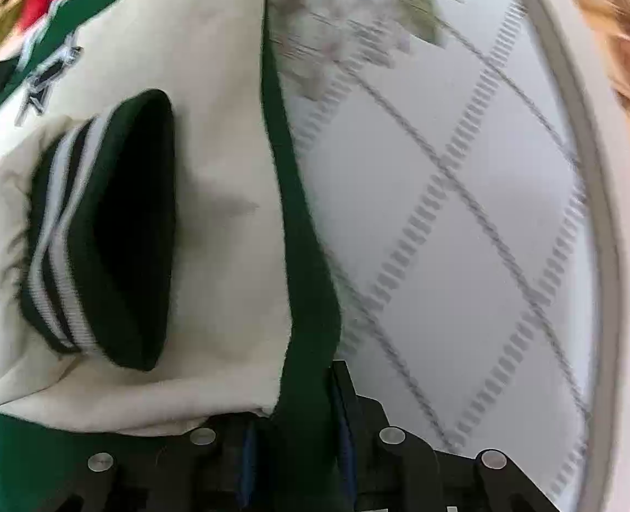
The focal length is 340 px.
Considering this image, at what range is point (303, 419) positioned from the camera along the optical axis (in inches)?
3.46

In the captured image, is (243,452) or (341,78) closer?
(243,452)

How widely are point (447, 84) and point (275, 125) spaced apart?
3.72 inches

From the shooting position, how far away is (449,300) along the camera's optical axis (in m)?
0.12

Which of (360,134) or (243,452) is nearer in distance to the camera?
(243,452)

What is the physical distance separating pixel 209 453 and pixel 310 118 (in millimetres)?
141

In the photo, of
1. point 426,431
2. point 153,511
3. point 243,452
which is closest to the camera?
point 153,511

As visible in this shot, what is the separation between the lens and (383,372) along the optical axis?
0.12m

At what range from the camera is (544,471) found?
0.333 ft

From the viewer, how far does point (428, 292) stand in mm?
126

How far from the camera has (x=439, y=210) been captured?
131 millimetres

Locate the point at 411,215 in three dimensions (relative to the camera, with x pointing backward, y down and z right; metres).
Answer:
(-0.133, -0.017, 0.040)

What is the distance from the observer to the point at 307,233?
0.12 metres

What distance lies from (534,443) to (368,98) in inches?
7.01

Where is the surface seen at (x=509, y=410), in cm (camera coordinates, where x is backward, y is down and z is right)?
(-11.1, 6.3, 8.4)

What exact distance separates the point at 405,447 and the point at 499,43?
0.692 feet

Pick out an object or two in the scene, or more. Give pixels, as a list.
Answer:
- green-and-cream jacket (208,93)

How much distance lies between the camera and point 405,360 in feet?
0.41
